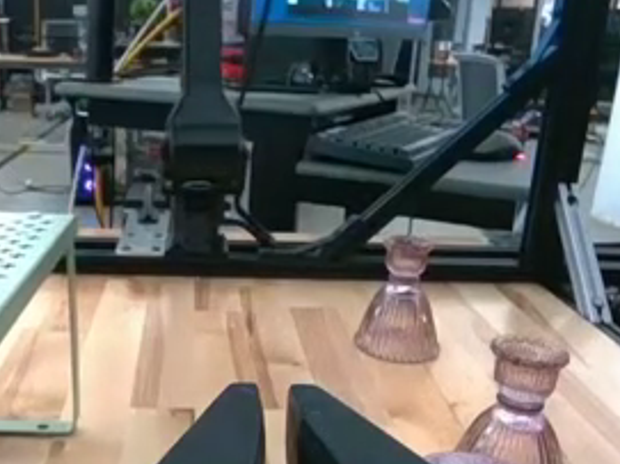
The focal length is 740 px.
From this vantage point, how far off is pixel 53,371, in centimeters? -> 49.9 centimeters
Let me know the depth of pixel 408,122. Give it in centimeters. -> 117.6 centimeters
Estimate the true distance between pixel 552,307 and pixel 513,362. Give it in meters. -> 0.336 meters
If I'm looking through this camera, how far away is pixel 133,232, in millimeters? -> 754 millimeters
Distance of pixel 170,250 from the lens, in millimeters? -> 723 millimeters
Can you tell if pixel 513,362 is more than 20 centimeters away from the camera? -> Yes
